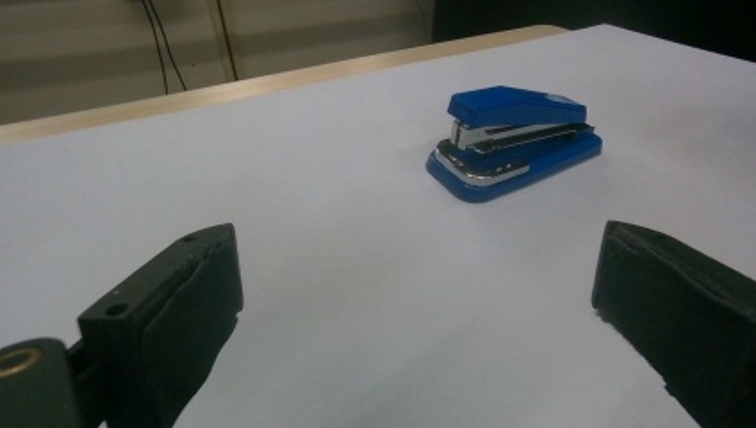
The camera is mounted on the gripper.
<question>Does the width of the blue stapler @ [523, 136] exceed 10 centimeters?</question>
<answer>nope</answer>
